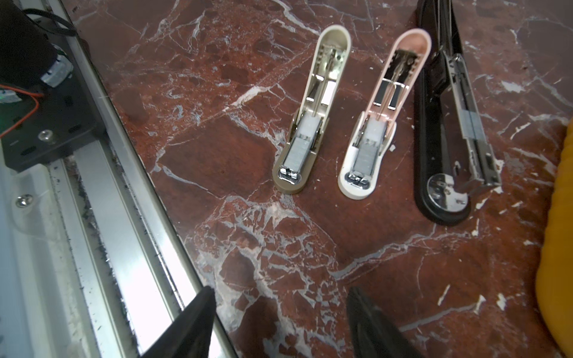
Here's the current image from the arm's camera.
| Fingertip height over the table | 41 mm |
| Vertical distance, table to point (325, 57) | 57 mm |
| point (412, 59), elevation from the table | 58 mm |
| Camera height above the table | 148 mm |
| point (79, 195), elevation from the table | 0 mm |
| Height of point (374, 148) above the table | 18 mm |
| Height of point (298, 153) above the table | 18 mm |
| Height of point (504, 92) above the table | 0 mm |
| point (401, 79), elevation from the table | 45 mm |
